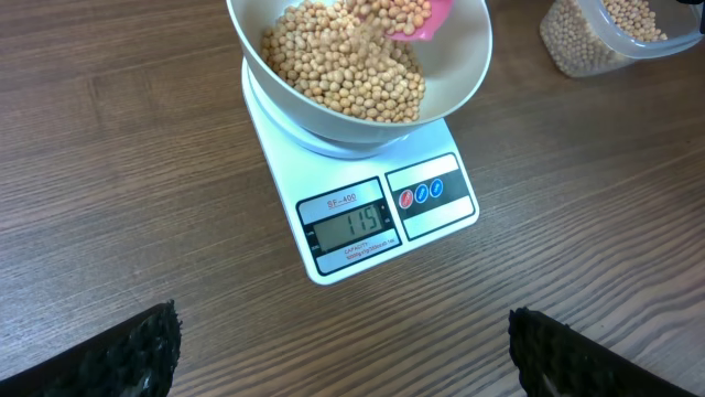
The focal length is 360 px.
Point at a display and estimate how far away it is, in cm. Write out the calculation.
Pixel: (338, 231)
Opposite edges: (318, 238), (379, 216)
Size in the image = sqrt((379 - 318)^2 + (238 - 216)^2) = 65 px
Actual size ≈ 4.8 cm
Distance from the camera = focal length * actual size / size in the image = 360 * 4.8 / 65 = 26.6 cm
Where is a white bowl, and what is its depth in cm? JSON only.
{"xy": [454, 56], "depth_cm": 25.3}
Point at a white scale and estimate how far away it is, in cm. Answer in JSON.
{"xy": [378, 197], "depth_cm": 26.8}
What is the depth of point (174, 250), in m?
0.242
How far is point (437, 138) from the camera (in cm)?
29.3
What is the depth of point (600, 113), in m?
0.384
